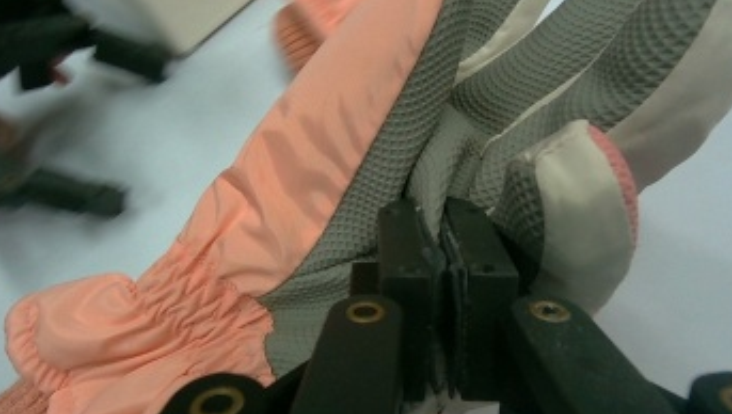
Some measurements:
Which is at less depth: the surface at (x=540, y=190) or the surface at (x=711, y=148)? the surface at (x=540, y=190)
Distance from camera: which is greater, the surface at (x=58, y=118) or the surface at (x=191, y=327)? the surface at (x=58, y=118)
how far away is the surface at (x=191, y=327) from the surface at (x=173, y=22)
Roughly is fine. 201 millimetres
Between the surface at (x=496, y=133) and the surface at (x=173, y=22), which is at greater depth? the surface at (x=173, y=22)
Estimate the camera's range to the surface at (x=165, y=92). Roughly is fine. 288 millimetres
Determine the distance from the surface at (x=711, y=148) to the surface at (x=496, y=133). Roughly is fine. 121 millimetres
